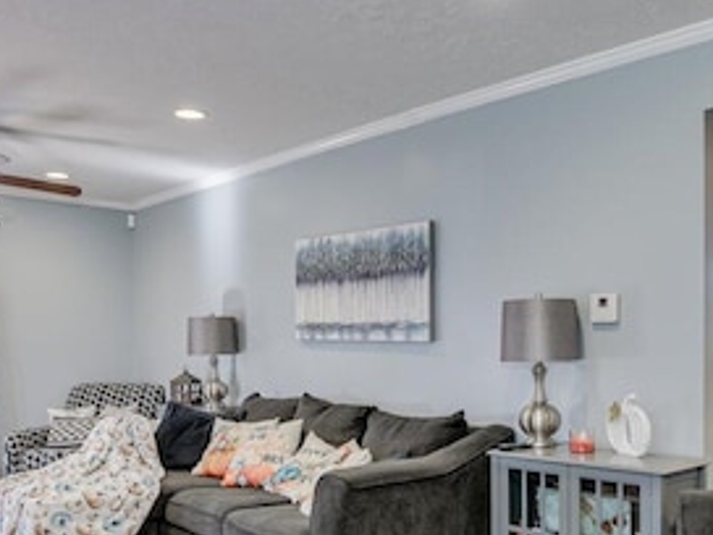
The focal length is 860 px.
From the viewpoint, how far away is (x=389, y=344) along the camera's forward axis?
470cm

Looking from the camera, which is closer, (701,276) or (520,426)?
(701,276)

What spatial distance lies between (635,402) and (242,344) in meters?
3.16

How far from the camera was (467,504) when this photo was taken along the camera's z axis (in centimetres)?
363

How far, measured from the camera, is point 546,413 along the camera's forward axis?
3559mm

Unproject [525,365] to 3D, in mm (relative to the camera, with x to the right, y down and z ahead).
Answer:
(790, 461, 3931)

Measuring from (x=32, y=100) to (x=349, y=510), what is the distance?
2.59m

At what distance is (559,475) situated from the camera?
10.7 feet

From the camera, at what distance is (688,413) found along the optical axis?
3.21m

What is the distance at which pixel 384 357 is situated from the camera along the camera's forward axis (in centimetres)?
474

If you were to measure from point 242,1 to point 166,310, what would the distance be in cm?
410

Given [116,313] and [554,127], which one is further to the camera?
[116,313]

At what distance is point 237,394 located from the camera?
236 inches

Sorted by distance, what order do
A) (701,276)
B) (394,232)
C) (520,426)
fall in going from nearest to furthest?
(701,276)
(520,426)
(394,232)

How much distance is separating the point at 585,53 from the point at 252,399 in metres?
2.92

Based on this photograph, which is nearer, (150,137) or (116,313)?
(150,137)

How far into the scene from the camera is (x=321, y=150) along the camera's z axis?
5245mm

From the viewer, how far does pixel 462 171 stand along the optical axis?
429 cm

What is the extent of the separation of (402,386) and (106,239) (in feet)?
11.8

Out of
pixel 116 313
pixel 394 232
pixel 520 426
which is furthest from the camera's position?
pixel 116 313

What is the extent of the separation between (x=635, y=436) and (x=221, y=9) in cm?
221

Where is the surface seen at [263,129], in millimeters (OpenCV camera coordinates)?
(-502, -747, 4946)

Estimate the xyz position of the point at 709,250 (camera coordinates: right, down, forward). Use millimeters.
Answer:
(1345, -62, 3207)
